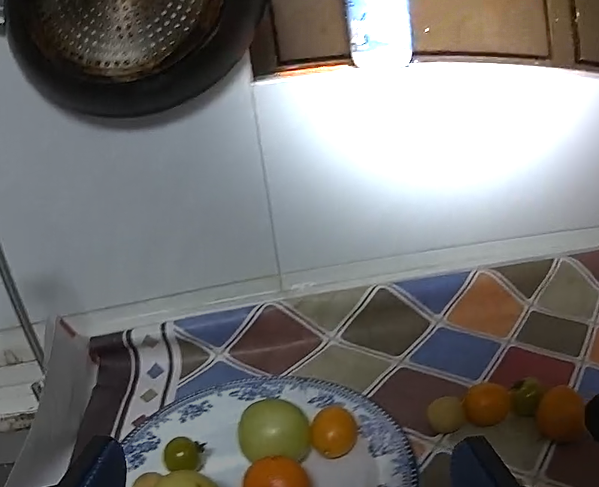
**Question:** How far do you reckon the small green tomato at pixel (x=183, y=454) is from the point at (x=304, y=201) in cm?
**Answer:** 25.3 centimeters.

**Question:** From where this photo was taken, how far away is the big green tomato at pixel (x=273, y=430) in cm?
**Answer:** 27.6 centimeters.

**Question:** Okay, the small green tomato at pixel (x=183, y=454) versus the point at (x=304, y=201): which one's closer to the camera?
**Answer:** The small green tomato at pixel (x=183, y=454).

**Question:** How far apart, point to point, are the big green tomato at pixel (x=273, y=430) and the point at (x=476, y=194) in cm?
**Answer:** 32.5 centimeters.

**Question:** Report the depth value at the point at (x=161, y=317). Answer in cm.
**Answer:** 43.7 centimeters.

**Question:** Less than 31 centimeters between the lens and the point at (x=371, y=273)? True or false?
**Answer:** False.

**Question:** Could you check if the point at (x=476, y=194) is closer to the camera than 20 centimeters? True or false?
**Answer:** False.

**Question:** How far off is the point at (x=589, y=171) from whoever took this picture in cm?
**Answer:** 47.3 centimeters.

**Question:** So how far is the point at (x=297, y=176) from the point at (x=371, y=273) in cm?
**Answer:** 12.6 centimeters.

